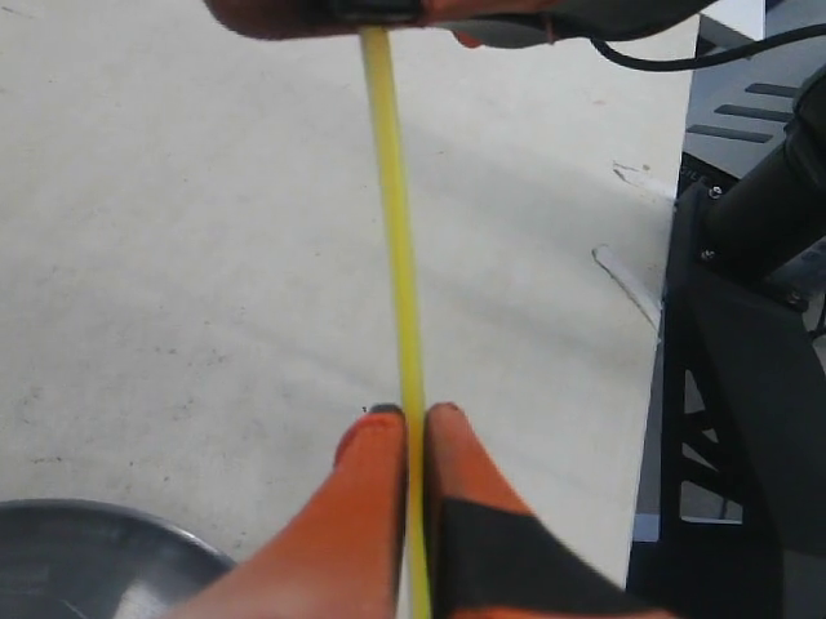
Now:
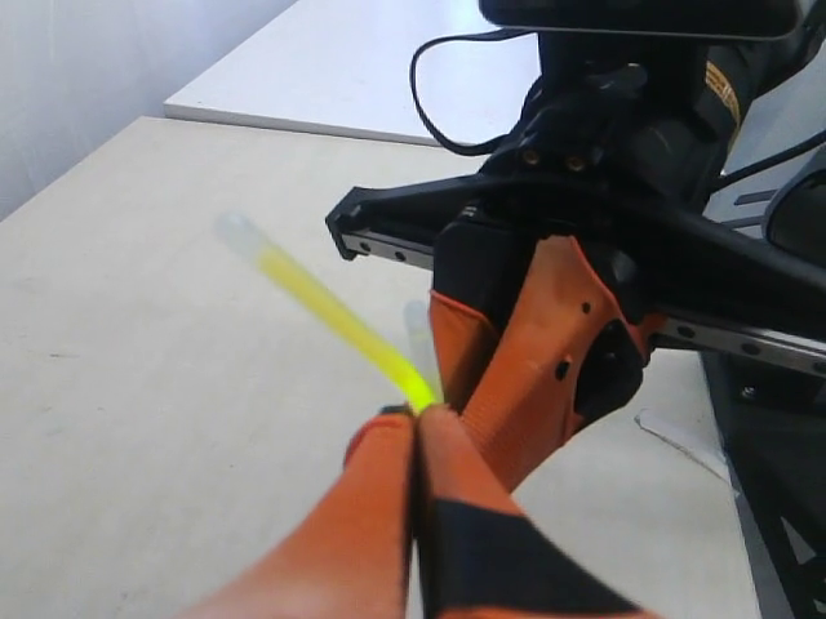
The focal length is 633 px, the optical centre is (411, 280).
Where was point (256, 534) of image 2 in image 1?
[199, 251]
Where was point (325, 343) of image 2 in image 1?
[307, 87]
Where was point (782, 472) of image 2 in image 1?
[707, 333]
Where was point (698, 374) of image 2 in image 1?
[666, 227]
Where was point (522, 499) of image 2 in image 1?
[465, 292]
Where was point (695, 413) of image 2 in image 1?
[649, 261]
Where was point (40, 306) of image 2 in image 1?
out of view
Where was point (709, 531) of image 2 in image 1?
[623, 363]
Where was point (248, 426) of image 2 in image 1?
[209, 146]
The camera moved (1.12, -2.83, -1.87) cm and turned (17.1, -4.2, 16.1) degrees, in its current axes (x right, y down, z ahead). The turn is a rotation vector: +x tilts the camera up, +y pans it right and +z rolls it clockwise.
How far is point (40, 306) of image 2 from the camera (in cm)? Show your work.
Match in image 1: out of view, so can't triangulate
Depth ≈ 54.1 cm
